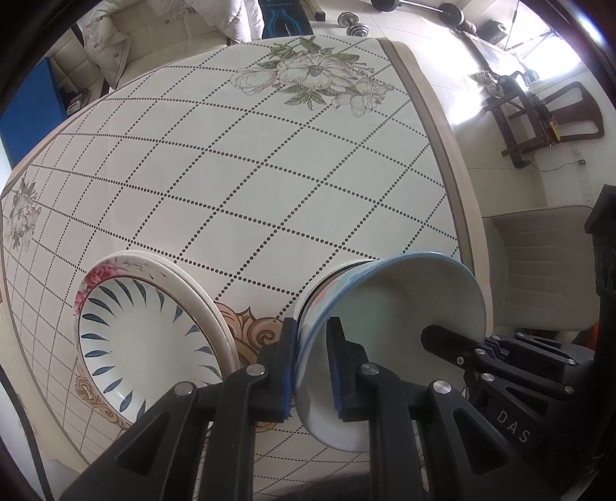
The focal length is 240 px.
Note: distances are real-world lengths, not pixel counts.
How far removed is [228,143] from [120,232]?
156 mm

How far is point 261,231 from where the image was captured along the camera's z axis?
22.3 centimetres

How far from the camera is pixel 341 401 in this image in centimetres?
6.8

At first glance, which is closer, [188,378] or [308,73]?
[188,378]

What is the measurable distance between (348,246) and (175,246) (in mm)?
177

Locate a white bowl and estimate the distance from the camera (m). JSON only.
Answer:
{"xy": [389, 308], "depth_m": 0.162}

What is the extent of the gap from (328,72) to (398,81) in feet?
0.33

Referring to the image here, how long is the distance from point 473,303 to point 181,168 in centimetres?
27.9

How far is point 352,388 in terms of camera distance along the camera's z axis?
0.07 metres

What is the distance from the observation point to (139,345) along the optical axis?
18.8cm

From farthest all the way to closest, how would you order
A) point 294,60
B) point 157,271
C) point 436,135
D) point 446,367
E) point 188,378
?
point 436,135 → point 294,60 → point 188,378 → point 157,271 → point 446,367

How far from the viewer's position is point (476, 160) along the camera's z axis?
1.09 meters

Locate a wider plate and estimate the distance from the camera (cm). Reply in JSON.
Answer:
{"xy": [184, 278], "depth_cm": 17.7}

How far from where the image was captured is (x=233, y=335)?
0.730ft

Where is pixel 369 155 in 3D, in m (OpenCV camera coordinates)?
(0.066, -0.118, 0.235)

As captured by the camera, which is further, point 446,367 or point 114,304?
point 114,304

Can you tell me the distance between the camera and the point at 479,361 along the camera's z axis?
3.78 inches

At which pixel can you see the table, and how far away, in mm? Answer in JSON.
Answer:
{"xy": [269, 173], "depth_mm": 221}

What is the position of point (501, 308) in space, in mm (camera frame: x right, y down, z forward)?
(685, 167, 626)

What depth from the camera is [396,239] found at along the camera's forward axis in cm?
24.4
